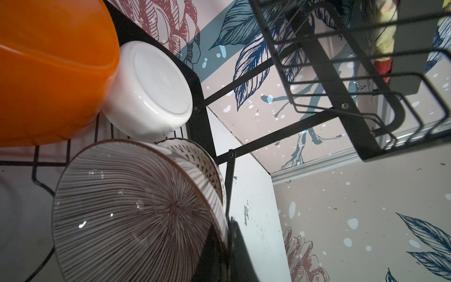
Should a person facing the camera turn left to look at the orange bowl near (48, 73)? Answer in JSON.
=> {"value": "no"}
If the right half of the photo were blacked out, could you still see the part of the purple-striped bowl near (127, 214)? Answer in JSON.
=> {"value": "yes"}
